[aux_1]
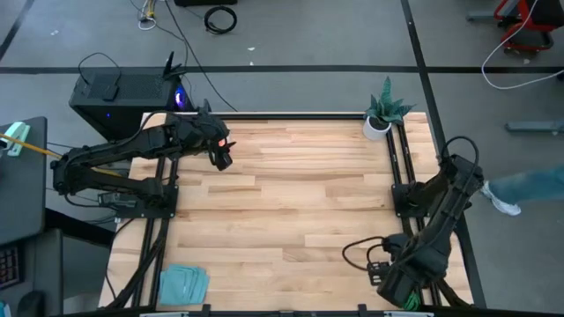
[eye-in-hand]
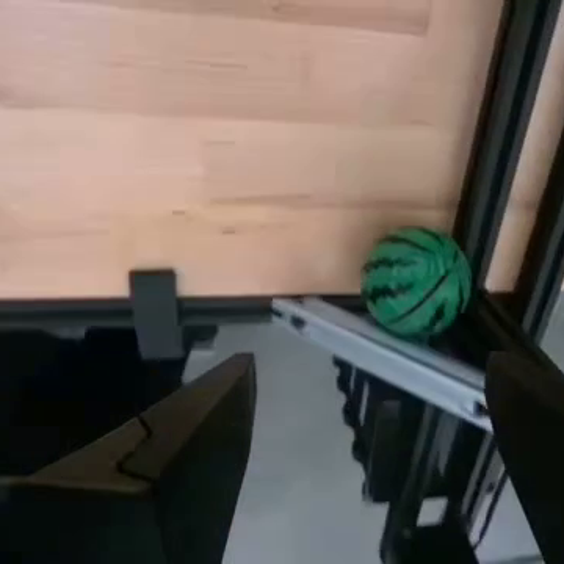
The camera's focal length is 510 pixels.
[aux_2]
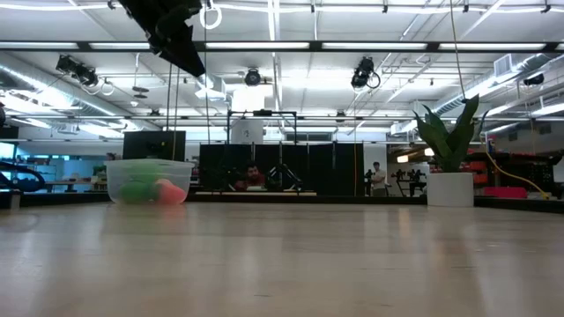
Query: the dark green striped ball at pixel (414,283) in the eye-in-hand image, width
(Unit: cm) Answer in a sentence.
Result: It's about 5.9 cm across.
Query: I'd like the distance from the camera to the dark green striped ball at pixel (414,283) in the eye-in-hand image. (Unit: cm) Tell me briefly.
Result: Roughly 26.3 cm from the viewpoint.
